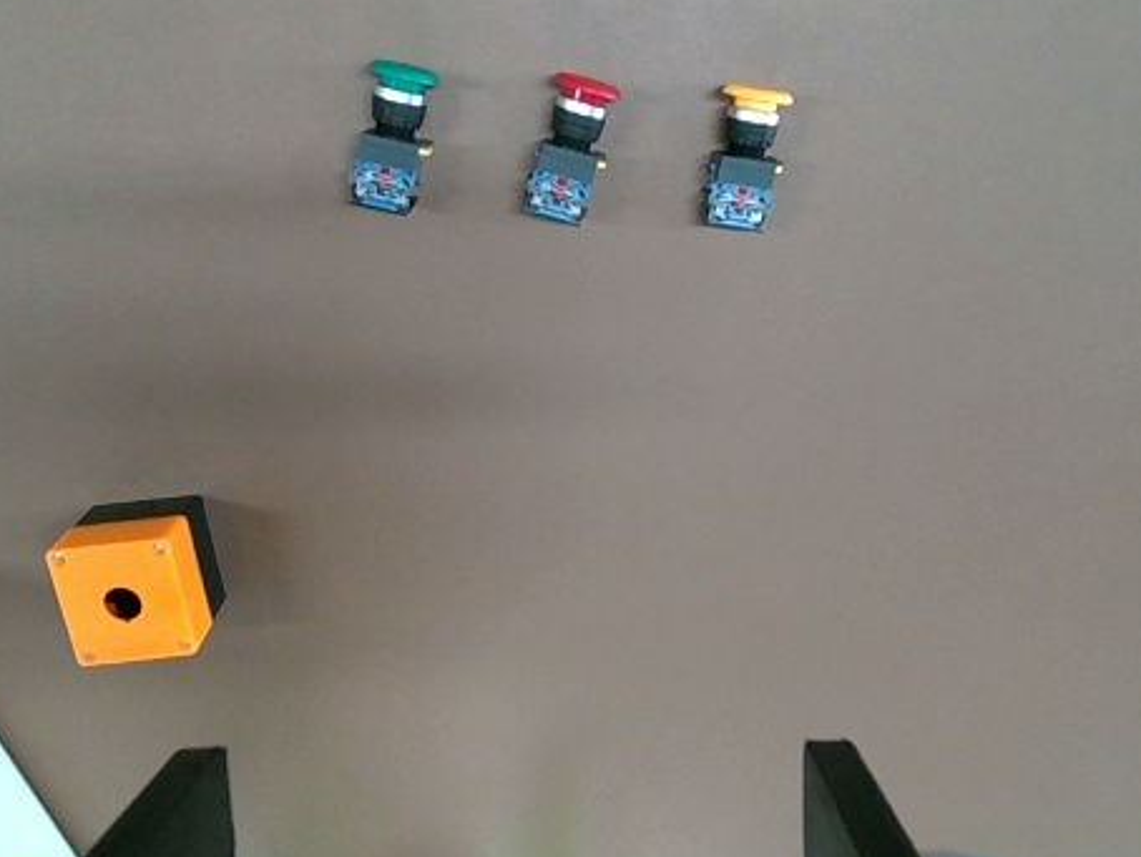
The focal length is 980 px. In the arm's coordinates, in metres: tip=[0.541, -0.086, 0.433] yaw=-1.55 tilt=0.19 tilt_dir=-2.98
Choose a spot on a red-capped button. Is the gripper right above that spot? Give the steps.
Red-capped button: pixel (584, 89)
Spot straight below the gripper: (534, 283)
Error right in the image ≈ 0.029 m
Error up in the image ≈ 0.110 m
Image right, in the arm's axes = (cos(yaw), sin(yaw)) = (cos(-1.55), sin(-1.55)) = (0.021, -1.000)
Image up, in the arm's axes = (-sin(yaw), cos(yaw)) = (1.000, 0.021)
Move = error right × image right + error up × image up = 0.029 × (0.021, -1.000) + 0.110 × (1.000, 0.021) = (0.111, -0.027) m
New position = tip + move = (0.541, -0.086) + (0.111, -0.027) = (0.652, -0.113) m
Length of the move = √(0.111² + (-0.027)²) = 0.114 m
Lined up (within 0.02 m)? 0.114 ≥ 0.02, so no
